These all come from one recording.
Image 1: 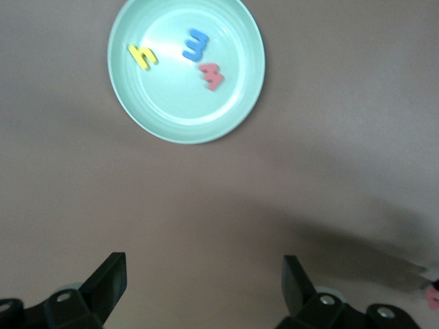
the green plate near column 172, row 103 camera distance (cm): 36.9
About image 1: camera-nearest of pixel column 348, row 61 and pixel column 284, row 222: pixel column 348, row 61
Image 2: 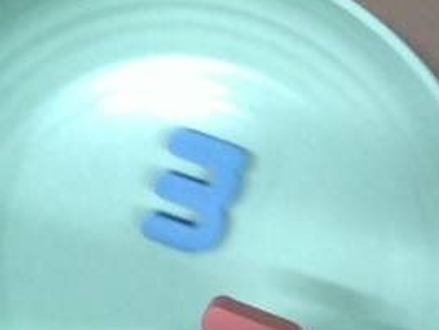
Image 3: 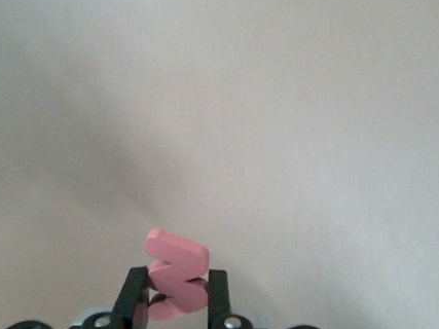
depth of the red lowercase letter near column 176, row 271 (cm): 14.6
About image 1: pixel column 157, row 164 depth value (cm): 40.0
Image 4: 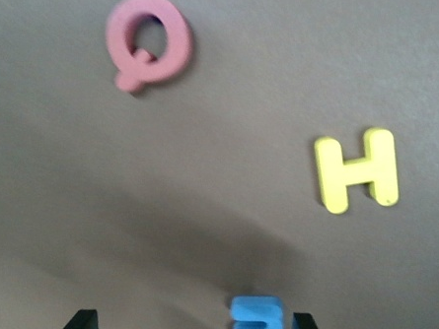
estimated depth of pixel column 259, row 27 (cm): 15.4
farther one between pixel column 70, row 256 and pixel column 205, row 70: pixel column 70, row 256
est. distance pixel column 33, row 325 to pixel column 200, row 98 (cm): 15.1
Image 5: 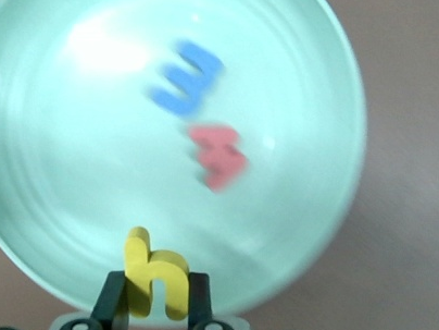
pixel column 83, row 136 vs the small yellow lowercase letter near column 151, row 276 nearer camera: small yellow lowercase letter near column 151, row 276
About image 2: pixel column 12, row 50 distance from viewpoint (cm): 20.1
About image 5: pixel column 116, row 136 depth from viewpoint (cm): 22.2
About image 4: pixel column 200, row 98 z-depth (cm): 16.2
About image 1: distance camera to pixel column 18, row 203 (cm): 42.6
